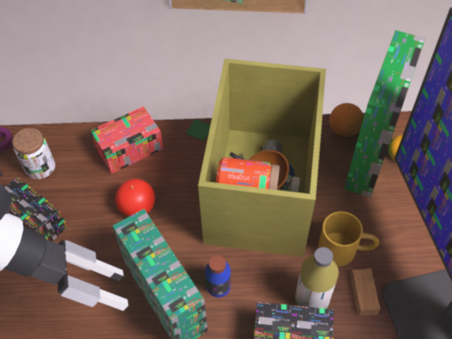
<question>Given the box @ x=383, y=111 and the tile @ x=198, y=130, return the one closer to the camera.
[1] the box
[2] the tile</question>
<answer>1</answer>
<question>what is distance between the bottle @ x=217, y=277 and the tile @ x=198, y=130
[1] 40.4 cm
[2] 109.7 cm
[3] 66.6 cm</question>
<answer>1</answer>
<question>Need the box @ x=383, y=111's length.
[1] 33.8 cm
[2] 19.4 cm
[3] 6.4 cm
[4] 11.1 cm</question>
<answer>1</answer>
<question>Tell me if the bottle @ x=217, y=277 is wider than 3.2 cm.
[1] Yes
[2] No</question>
<answer>1</answer>
